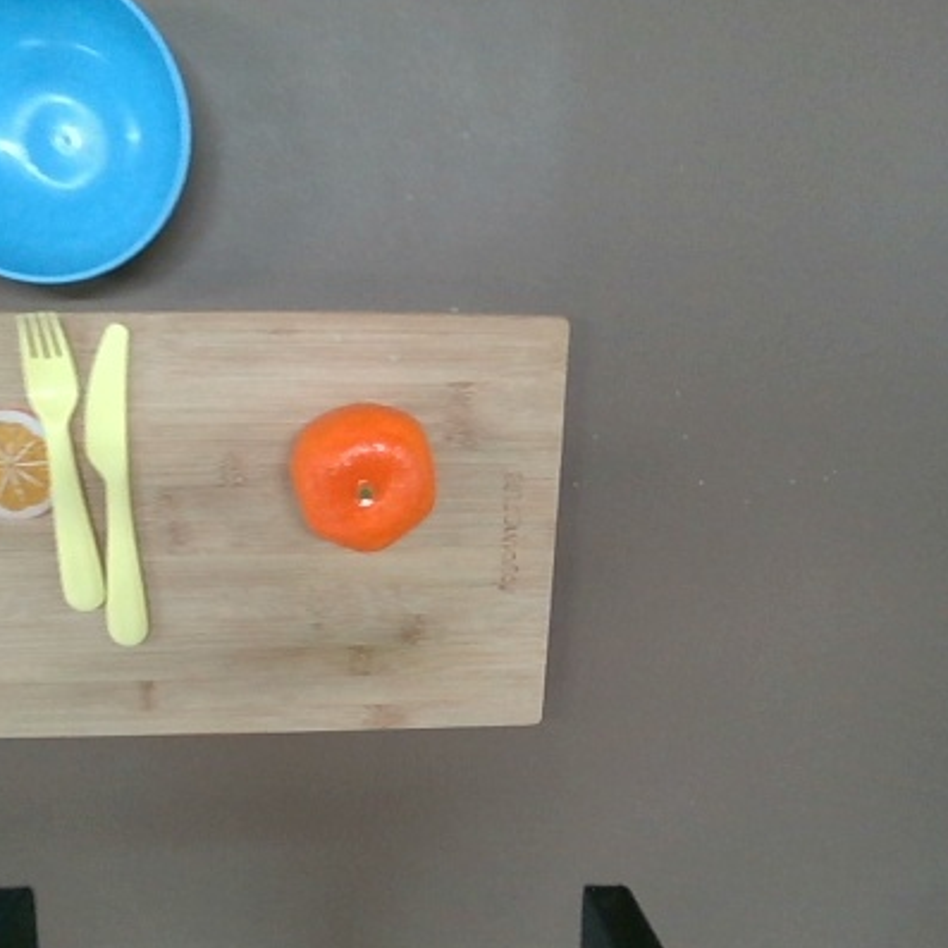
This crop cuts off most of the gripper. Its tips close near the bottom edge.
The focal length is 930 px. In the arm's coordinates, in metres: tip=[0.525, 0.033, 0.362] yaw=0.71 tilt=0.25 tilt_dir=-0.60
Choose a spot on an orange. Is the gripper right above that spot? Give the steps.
Orange: pixel (359, 464)
Where the gripper would land: (307, 488)
Offset right in the image ≈ 0.025 m
Offset up in the image ≈ 0.011 m
Image right, in the arm's axes = (cos(yaw), sin(yaw)) = (cos(0.71), sin(0.71)) = (0.758, 0.652)
Image up, in the arm's axes = (-sin(yaw), cos(yaw)) = (-0.652, 0.758)
Move = offset right · image right + offset up · image up = 0.025 · (0.758, 0.652) + 0.011 · (-0.652, 0.758) = (0.012, 0.025) m
New position = tip + move = (0.525, 0.033) + (0.012, 0.025) = (0.537, 0.058) m
Distance to move = √(0.012² + 0.025²) = 0.028 m
Lined up (within 0.02 m)? 0.028 ≥ 0.02, so no
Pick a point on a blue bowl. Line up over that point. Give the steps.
Blue bowl: pixel (25, 99)
Where the gripper would land: (307, 488)
Offset right in the image ≈ -0.124 m
Offset up in the image ≈ 0.181 m
Image right, in the arm's axes = (cos(yaw), sin(yaw)) = (cos(0.71), sin(0.71)) = (0.758, 0.652)
Image up, in the arm's axes = (-sin(yaw), cos(yaw)) = (-0.652, 0.758)
Move = offset right · image right + offset up · image up = -0.124 · (0.758, 0.652) + 0.181 · (-0.652, 0.758) = (-0.212, 0.056) m
New position = tip + move = (0.525, 0.033) + (-0.212, 0.056) = (0.313, 0.089) m
Distance to move = √((-0.212)² + 0.056²) = 0.219 m
Lined up before the move (within 0.02 m)? 0.219 ≥ 0.02, so no
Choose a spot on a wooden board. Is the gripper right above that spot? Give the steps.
Wooden board: pixel (280, 629)
Where the gripper would land: (307, 488)
Offset right in the image ≈ -0.019 m
Offset up in the image ≈ -0.094 m
Image right, in the arm's axes = (cos(yaw), sin(yaw)) = (cos(0.71), sin(0.71)) = (0.758, 0.652)
Image up, in the arm's axes = (-sin(yaw), cos(yaw)) = (-0.652, 0.758)
Move = offset right · image right + offset up · image up = -0.019 · (0.758, 0.652) + (-0.094) · (-0.652, 0.758) = (0.047, -0.084) m
New position = tip + move = (0.525, 0.033) + (0.047, -0.084) = (0.572, -0.051) m
Distance to move = √(0.047² + (-0.084)²) = 0.096 m
Lined up (within 0.02 m)? 0.096 ≥ 0.02, so no
